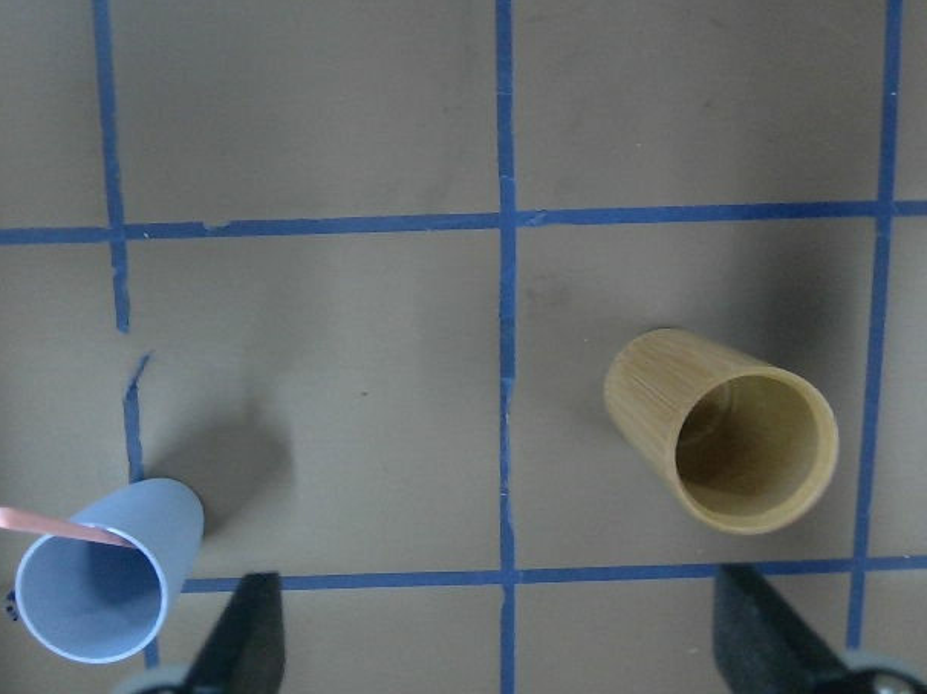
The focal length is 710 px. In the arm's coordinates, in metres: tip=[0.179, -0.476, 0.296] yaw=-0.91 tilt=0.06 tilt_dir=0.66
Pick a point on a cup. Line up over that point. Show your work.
Cup: pixel (95, 601)
Spot straight below the gripper: (461, 392)
Gap right in the image: about -0.218 m
Gap up in the image: about -0.111 m
Image right, in the arm's axes = (cos(yaw), sin(yaw)) = (cos(-0.91), sin(-0.91)) = (0.614, -0.790)
Image up, in the arm's axes = (-sin(yaw), cos(yaw)) = (0.790, 0.614)
Move = gap right * image right + gap up * image up = -0.218 * (0.614, -0.790) + (-0.111) * (0.790, 0.614) = (-0.222, 0.104) m
Target = tip + move = (0.179, -0.476) + (-0.222, 0.104) = (-0.043, -0.372) m
Length of the move = sqrt((-0.222)^2 + 0.104^2) = 0.245 m
Already lined up (within 0.02 m)? 0.245 >= 0.02, so no
